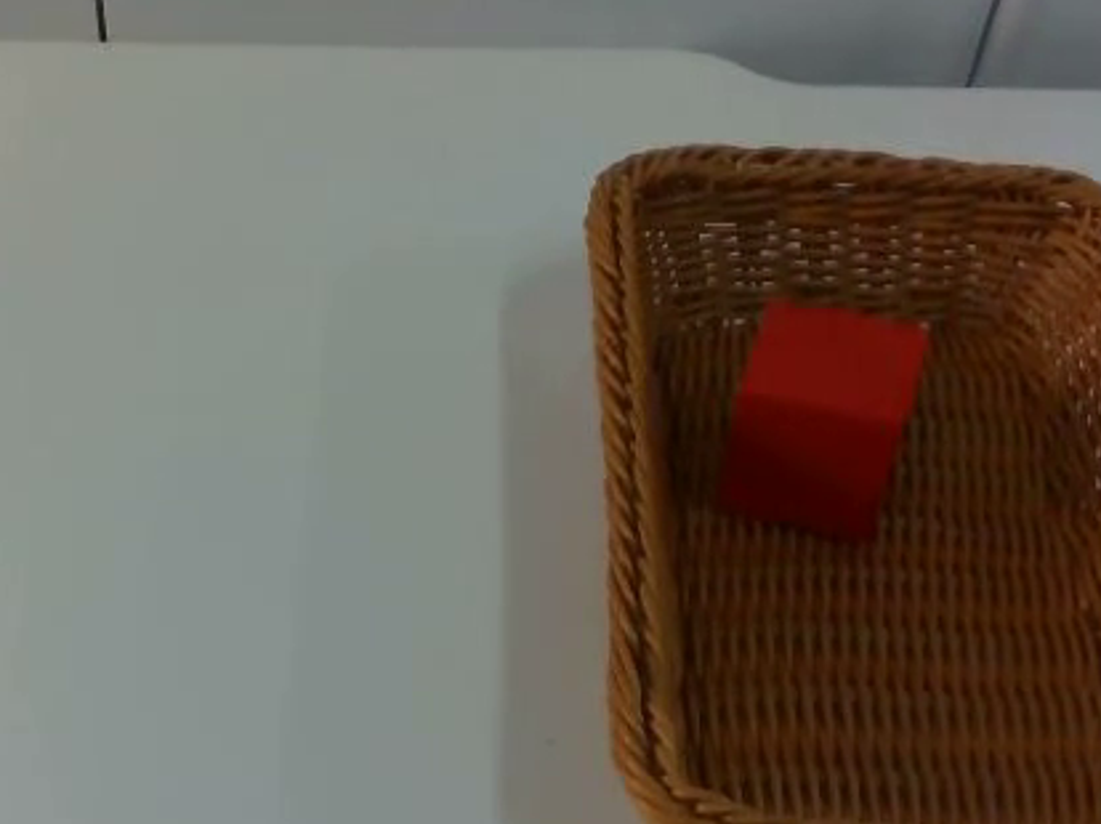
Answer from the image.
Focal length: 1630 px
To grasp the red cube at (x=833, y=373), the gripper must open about 1.9 inches.
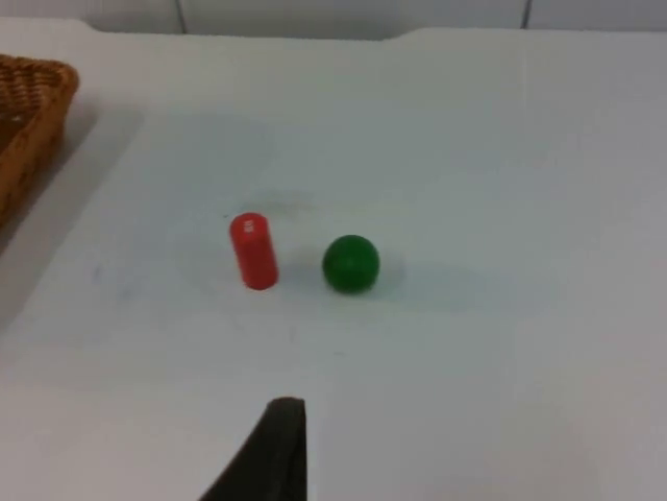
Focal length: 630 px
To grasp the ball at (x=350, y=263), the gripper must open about 1.7 inches.
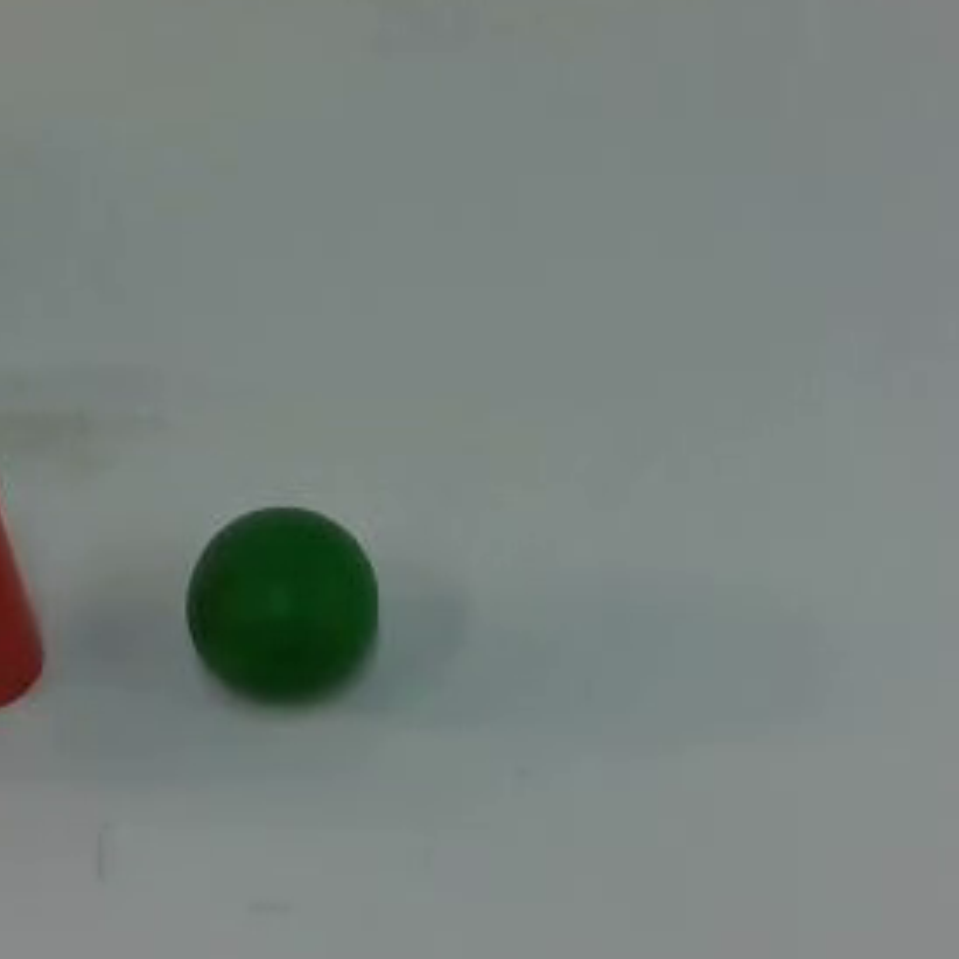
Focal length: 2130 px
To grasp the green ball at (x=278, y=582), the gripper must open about 1.6 inches.
